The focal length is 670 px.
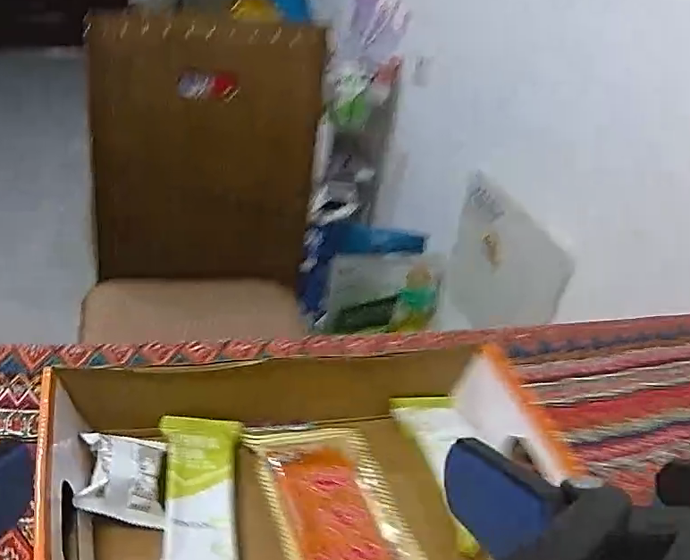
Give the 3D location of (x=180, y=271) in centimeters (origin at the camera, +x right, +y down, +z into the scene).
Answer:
(-28.4, -1.6, 113.3)

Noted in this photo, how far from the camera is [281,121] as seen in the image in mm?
1084

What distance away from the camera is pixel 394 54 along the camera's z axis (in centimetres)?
196.5

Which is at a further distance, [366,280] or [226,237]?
[366,280]

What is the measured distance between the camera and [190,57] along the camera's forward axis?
101.0 cm

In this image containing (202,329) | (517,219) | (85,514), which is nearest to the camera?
(85,514)

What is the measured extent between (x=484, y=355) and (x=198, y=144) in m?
0.699

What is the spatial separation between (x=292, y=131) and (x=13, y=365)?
0.702m

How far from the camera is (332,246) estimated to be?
1.822 m

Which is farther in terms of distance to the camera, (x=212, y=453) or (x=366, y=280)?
(x=366, y=280)

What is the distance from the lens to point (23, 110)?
305.1 centimetres

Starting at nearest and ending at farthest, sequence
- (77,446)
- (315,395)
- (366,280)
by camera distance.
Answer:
(77,446) < (315,395) < (366,280)

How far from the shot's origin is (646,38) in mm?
1002

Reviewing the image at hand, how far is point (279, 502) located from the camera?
16.91 inches

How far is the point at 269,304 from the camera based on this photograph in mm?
1125

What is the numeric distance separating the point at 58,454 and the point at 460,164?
140.2 cm

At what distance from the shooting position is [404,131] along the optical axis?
193.3 centimetres

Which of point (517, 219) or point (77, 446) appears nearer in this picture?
point (77, 446)

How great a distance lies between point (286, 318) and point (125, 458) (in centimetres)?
70.5

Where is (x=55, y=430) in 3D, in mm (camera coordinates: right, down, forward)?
(-176, 94, 377)

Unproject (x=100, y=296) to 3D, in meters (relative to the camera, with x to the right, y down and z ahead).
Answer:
(-0.402, 0.028, 1.053)

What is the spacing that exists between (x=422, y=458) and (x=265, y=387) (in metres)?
0.131

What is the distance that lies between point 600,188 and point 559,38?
32.1 cm
